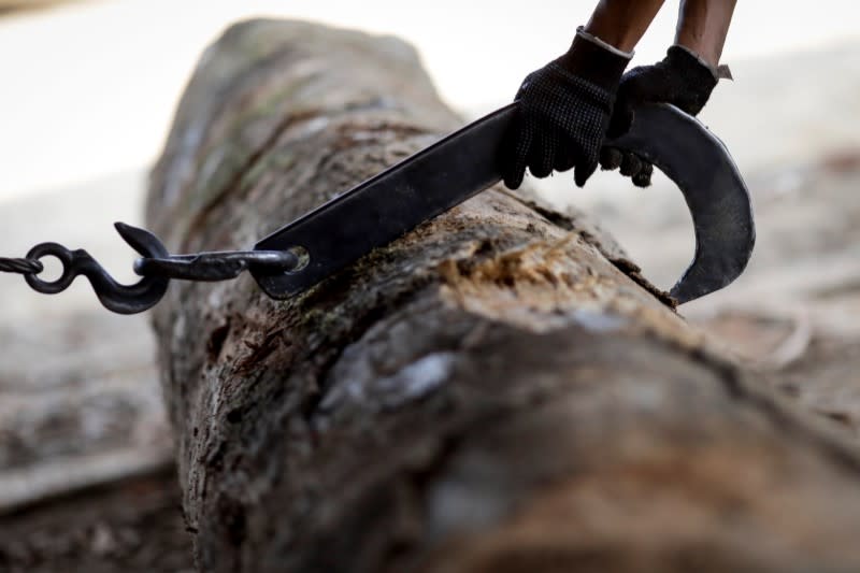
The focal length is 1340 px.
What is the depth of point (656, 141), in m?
1.387
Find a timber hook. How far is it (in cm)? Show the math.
Pixel: (101, 276)
Opposite edges: (25, 274), (168, 278)
Size in pixels = √((168 − 25)² + (278 − 274)²) = 143 px
Real size ≈ 13.7 cm
Distance = focal length × real size ÷ size in pixels = 1340 × 13.7 ÷ 143 = 128.4 cm
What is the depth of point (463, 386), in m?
1.044
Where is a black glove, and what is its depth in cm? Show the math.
Pixel: (564, 113)
Opposite edges: (515, 188), (605, 44)
Size in pixels = √((605 − 515)² + (188 − 44)²) = 170 px
Real size ≈ 17.0 cm
Distance = focal length × real size ÷ size in pixels = 1340 × 17.0 ÷ 170 = 134.0 cm
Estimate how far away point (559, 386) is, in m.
1.010
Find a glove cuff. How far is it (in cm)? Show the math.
Pixel: (595, 60)
Opposite edges: (570, 48), (622, 74)
Size in pixels = √((622 − 570)² + (74 − 48)²) = 58 px
Real size ≈ 5.9 cm
Distance = focal length × real size ÷ size in pixels = 1340 × 5.9 ÷ 58 = 136.3 cm
